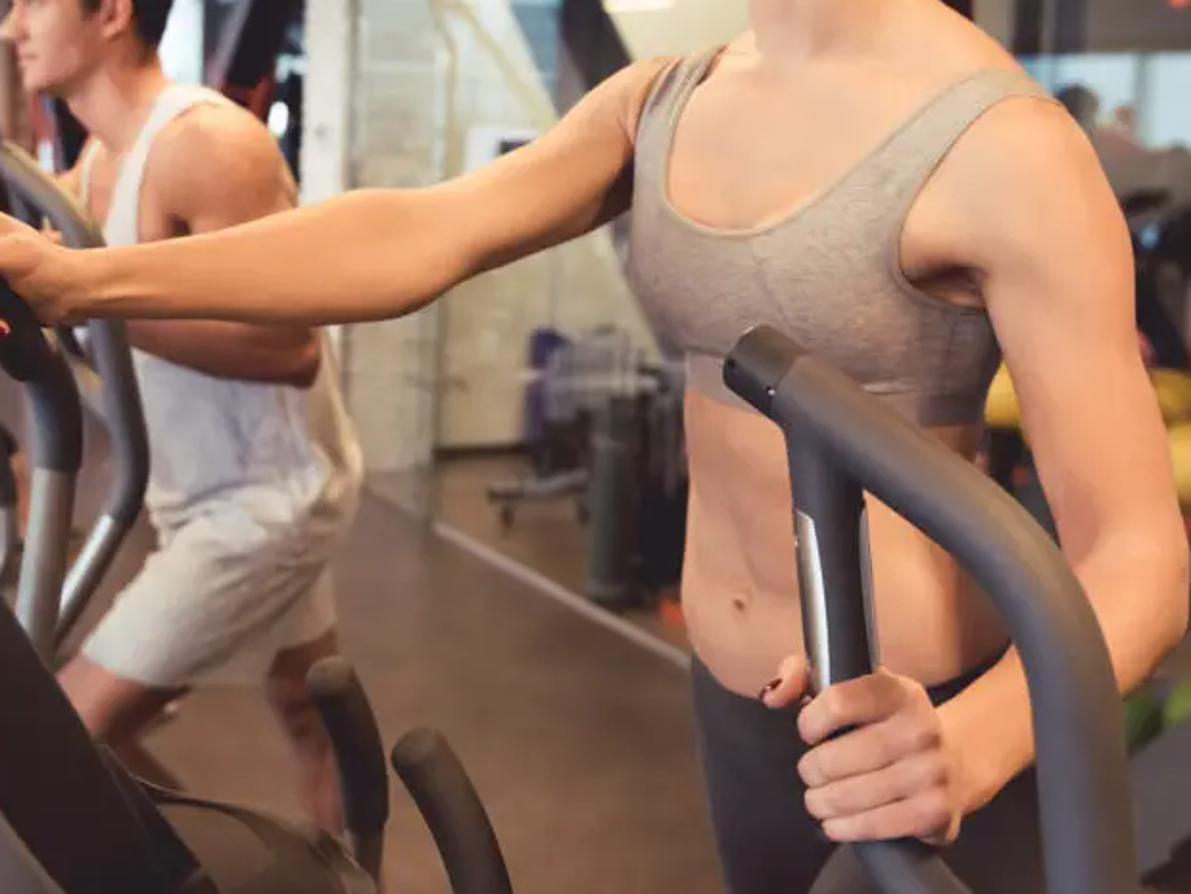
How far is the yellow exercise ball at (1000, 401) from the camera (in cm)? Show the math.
Opposite edges: (1002, 363), (1002, 429)
Actual size ≈ 12.7 cm
Apparent size = 429 − 363 = 66 px
Focal length ≈ 1480 px
Depth = focal length × actual size ÷ apparent size = 1480 × 12.7 ÷ 66 = 284.8 cm
